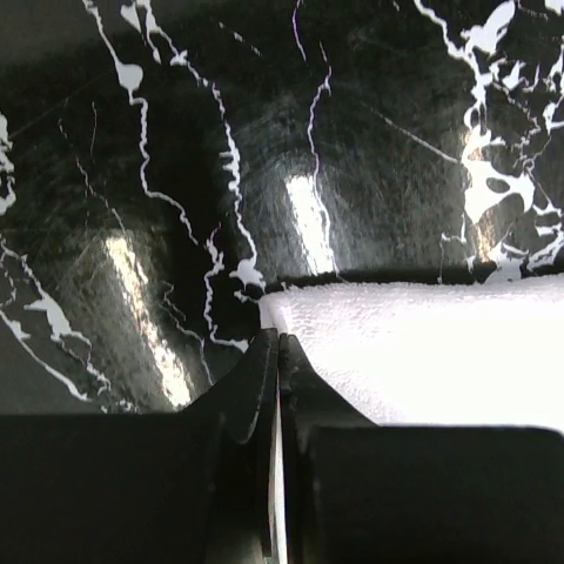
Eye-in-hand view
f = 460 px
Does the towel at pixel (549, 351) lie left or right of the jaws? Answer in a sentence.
To reach the towel at pixel (549, 351), the hand has to go right.
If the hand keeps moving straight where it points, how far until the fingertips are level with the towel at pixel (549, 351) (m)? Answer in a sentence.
Counting only the direction the gripper points, the towel at pixel (549, 351) is ahead of the jaw tips by 0.02 m.
